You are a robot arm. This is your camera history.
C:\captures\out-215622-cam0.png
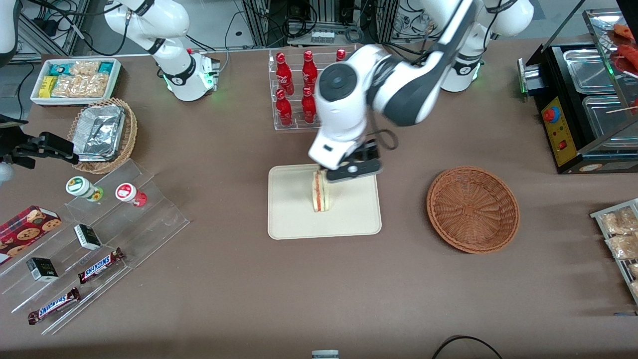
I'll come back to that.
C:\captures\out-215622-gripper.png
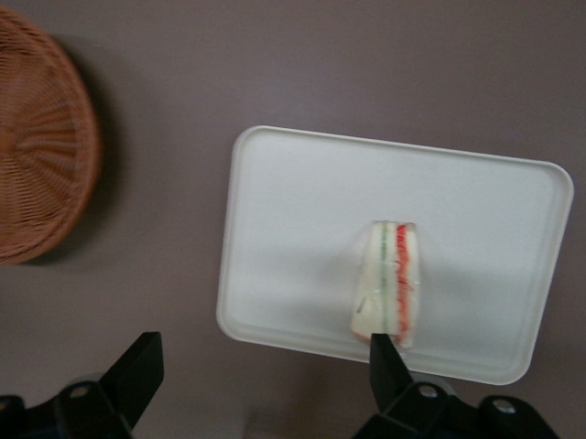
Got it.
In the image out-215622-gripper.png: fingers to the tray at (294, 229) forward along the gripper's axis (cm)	27.1
